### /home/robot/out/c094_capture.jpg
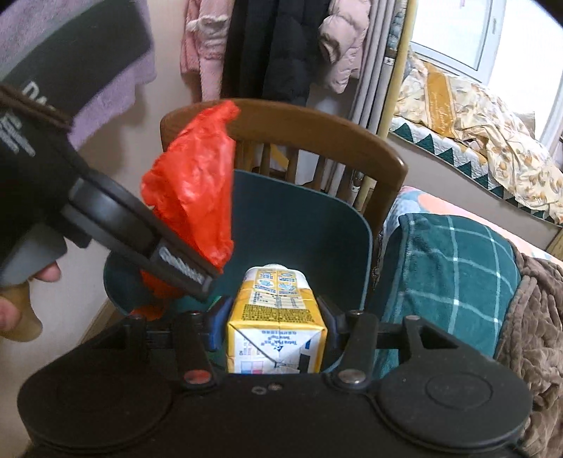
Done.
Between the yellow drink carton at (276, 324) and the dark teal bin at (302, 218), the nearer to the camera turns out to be the yellow drink carton.
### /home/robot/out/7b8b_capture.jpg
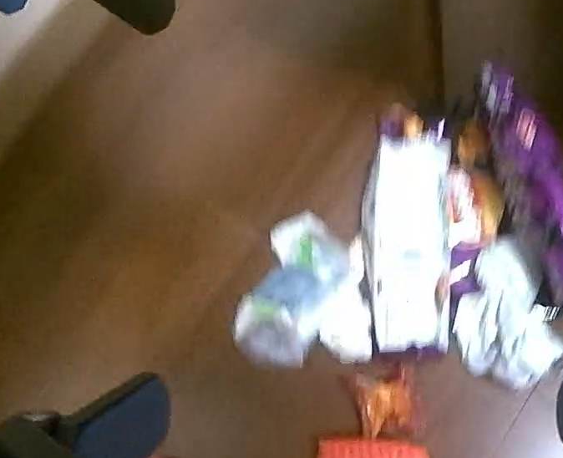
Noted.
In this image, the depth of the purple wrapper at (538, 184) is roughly 45.1 centimeters.
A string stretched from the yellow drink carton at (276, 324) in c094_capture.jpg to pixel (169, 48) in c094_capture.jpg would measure 106.6 centimeters.
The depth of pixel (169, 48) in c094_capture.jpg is 73.2 centimeters.
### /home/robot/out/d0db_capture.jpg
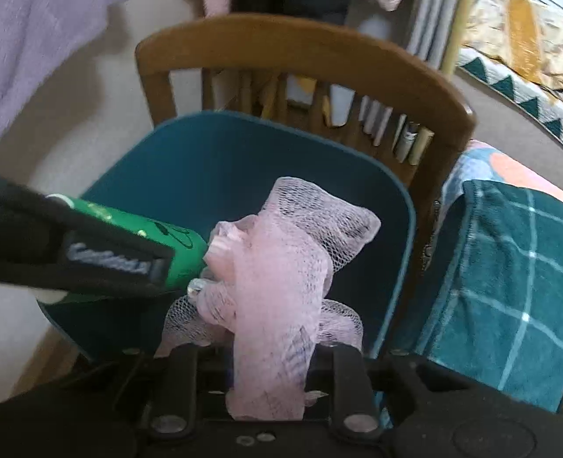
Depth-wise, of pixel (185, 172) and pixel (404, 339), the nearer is pixel (185, 172).
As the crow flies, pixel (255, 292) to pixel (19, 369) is 108.4 centimeters.
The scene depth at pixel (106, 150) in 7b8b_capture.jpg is 70.6 centimeters.
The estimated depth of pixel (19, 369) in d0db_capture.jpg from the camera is 70.6 centimeters.
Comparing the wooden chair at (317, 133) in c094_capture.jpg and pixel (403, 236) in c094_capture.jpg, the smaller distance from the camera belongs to the wooden chair at (317, 133) in c094_capture.jpg.
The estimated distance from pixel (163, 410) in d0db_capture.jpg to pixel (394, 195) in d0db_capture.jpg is 22.6 centimeters.
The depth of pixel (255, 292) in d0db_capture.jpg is 11.2 centimeters.
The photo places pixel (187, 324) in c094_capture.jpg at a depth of 8.6 centimeters.
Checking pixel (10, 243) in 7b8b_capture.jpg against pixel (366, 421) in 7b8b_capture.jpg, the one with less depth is pixel (366, 421) in 7b8b_capture.jpg.
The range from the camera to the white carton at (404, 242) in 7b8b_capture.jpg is 49.9 centimeters.
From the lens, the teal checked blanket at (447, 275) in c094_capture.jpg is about 40.2 centimeters away.
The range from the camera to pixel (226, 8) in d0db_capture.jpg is 84.1 centimeters.
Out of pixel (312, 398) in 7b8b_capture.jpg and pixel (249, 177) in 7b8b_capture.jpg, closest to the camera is pixel (312, 398) in 7b8b_capture.jpg.
